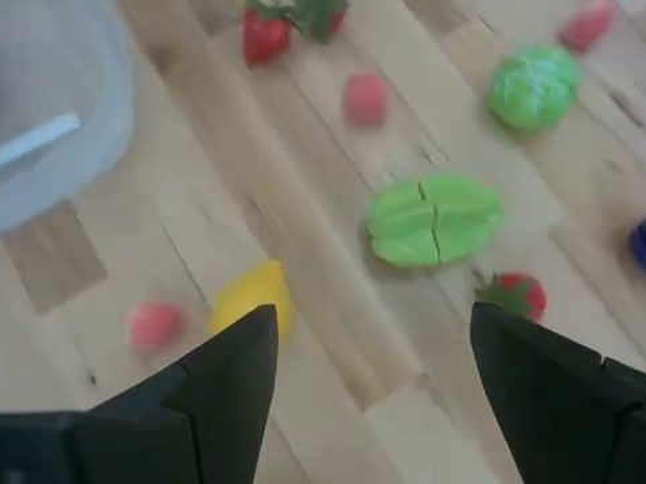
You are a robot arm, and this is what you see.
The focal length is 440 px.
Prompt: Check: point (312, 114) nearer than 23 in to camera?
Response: Yes.

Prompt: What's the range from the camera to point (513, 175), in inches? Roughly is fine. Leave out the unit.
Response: 11

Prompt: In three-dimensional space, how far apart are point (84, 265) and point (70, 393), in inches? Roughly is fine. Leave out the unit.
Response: 3

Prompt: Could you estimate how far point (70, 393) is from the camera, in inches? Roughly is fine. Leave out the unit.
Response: 10

